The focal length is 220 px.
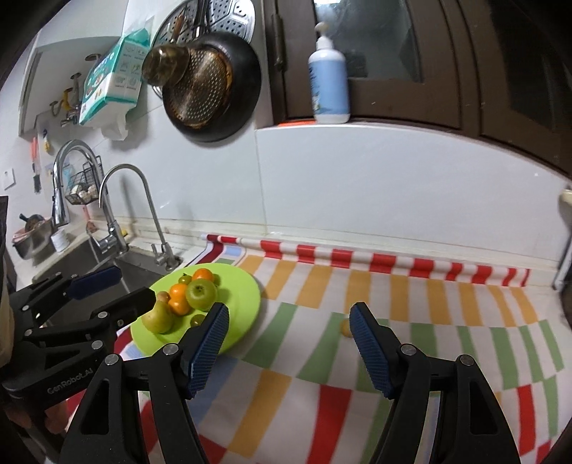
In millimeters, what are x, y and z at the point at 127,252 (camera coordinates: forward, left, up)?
(554, 506, -22)

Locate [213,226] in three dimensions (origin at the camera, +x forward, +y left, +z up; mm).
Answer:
(488, 174, 45)

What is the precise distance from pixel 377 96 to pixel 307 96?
0.129 m

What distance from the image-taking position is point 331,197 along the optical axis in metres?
0.364

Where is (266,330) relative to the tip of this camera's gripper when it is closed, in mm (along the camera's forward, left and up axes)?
(156, 33, -80)

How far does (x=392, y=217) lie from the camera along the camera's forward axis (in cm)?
34.1

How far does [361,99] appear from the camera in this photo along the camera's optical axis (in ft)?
1.037

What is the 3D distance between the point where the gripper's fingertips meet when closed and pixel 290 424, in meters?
0.150

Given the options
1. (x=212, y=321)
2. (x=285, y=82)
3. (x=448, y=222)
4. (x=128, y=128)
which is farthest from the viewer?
(x=128, y=128)

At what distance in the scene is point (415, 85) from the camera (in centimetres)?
26.4

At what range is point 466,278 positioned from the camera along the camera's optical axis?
309mm

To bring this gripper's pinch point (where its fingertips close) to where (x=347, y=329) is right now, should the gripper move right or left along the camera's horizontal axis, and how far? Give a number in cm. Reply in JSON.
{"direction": "right", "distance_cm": 7.2}

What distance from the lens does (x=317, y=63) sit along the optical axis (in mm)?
254

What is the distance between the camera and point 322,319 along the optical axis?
29.6cm

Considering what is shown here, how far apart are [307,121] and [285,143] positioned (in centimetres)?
6.6

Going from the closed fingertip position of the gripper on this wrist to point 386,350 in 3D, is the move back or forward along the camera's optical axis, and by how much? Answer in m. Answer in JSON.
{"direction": "back", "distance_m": 0.055}

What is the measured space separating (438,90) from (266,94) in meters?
0.324

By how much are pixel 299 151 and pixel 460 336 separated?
383 mm

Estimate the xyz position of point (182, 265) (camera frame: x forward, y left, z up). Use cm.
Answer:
(44.9, 23.7, -4.4)

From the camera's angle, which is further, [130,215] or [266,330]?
[130,215]

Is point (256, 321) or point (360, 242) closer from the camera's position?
point (256, 321)

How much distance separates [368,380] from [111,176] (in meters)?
0.890

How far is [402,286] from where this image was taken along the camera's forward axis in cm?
33.4

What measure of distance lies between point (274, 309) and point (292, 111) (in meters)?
0.360

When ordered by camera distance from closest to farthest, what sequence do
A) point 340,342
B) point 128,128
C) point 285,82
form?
point 340,342, point 285,82, point 128,128

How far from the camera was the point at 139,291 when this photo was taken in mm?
123

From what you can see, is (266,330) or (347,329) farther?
(266,330)
